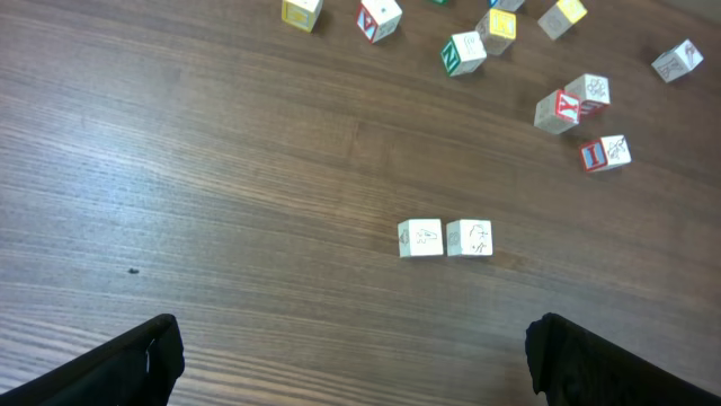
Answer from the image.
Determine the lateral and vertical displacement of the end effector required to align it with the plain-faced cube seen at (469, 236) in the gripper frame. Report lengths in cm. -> Move the gripper 9.3 centimetres to the right and 9.0 centimetres down.
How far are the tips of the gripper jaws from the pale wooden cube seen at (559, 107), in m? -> It's 0.359 metres.
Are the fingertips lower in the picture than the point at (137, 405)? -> No.
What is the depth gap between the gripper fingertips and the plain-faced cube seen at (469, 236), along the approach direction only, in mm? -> Looks like 199 millimetres.
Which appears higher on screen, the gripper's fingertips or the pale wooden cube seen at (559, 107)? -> The pale wooden cube seen at (559, 107) is higher in the photo.
